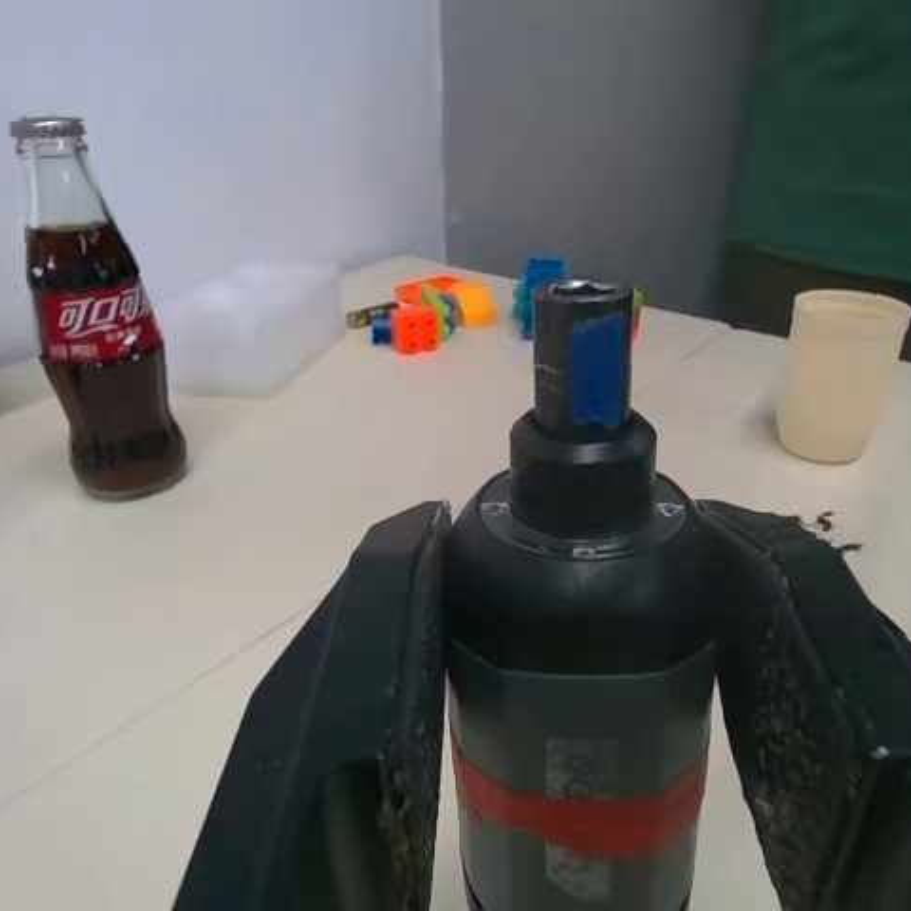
<question>Tell me the width of the cream cup at pixel <837, 371> in the real world.
1: 114 millimeters
2: 59 millimeters</question>
<answer>2</answer>
<question>Please tell me how long the cream cup at pixel <837, 371> is.
1: 100 millimeters
2: 208 millimeters
3: 894 millimeters
4: 431 millimeters</question>
<answer>1</answer>
